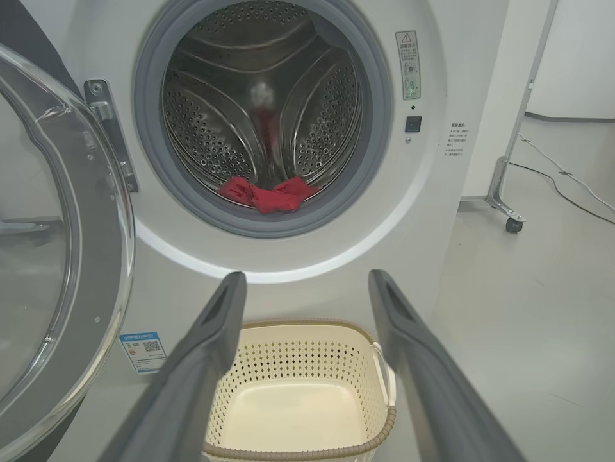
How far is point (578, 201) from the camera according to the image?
1293mm

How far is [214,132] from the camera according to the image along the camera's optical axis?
705mm

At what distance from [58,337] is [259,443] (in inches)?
13.58

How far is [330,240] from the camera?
1.586 feet

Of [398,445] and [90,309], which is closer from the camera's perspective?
[90,309]

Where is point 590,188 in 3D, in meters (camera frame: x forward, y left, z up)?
(1.419, -1.283, 0.190)

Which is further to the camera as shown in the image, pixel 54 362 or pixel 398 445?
pixel 398 445

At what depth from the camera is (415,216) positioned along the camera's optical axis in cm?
46.4

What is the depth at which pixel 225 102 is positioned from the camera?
0.681m

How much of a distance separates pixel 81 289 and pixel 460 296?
2.531 ft

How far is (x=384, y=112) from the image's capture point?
1.289 ft

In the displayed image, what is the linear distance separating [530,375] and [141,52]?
0.799 meters

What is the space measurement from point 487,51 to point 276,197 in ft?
1.091

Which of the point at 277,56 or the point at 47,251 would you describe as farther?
the point at 277,56

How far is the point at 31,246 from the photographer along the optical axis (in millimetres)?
241

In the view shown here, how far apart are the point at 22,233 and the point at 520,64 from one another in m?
1.205

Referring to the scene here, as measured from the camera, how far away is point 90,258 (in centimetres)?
28.4

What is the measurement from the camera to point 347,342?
20.26 inches

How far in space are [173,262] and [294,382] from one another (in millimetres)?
297

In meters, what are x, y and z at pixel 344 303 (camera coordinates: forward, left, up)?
(0.530, -0.060, -0.122)

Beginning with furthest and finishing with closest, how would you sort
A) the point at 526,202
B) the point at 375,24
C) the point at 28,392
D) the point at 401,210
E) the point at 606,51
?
the point at 606,51
the point at 526,202
the point at 401,210
the point at 375,24
the point at 28,392

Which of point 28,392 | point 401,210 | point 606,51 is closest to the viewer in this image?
point 28,392

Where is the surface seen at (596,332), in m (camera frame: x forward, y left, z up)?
(0.691, -0.637, -0.223)
